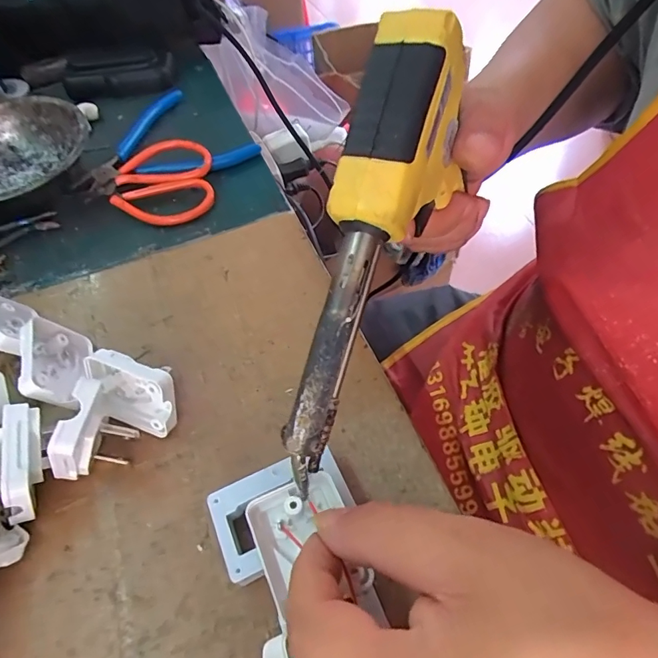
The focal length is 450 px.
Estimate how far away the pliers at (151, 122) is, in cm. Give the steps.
Opposite edges: (92, 170), (259, 155)
Real size parallel to the image plane ≈ 14.5 cm
Size in the image = √((259 - 92)² + (170 - 155)²) = 168 px
Distance = focal length × real size / size in the image = 450 × 14.5 / 168 = 38.8 cm
